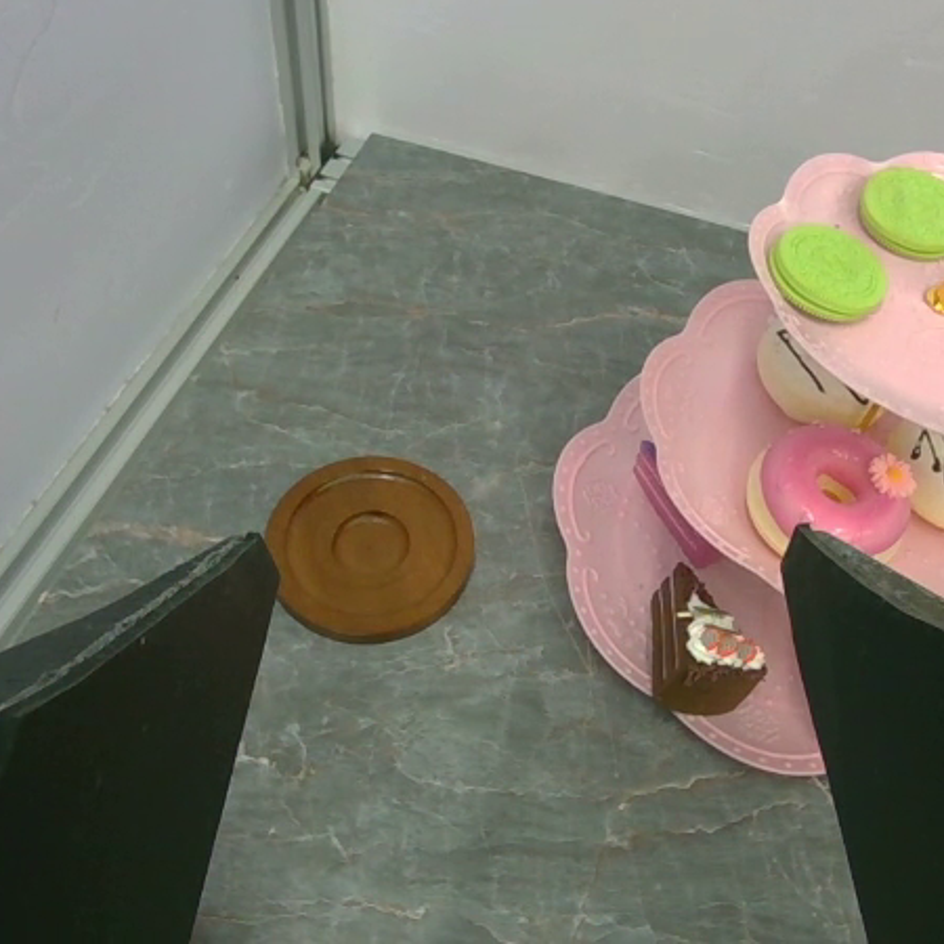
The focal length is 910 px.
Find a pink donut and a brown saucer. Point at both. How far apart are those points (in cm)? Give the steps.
Pink donut: at (817, 452), depth ≈ 38.8 cm
Brown saucer: at (366, 533), depth ≈ 48.6 cm
Difference across the image ≈ 21.6 cm
Depth difference = 48.6 - 38.8 = 9.8 cm
Distance = sqrt(difference across the image^2 + depth difference^2) = sqrt(21.6^2 + 9.8^2) = 23.7 cm
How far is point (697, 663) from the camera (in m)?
0.415
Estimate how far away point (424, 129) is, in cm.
71.1
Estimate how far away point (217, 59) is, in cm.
58.5
